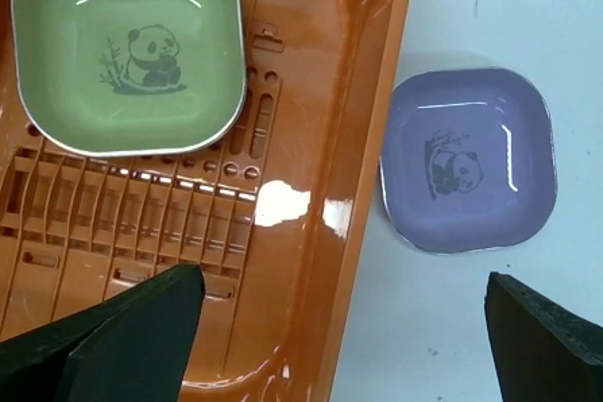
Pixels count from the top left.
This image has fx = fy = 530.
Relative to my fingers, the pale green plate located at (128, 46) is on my left.
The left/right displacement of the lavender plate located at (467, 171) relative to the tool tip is 9.4 cm to the right.
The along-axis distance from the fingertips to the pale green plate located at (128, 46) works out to 24.3 cm.
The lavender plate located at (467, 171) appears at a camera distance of 45.0 cm.
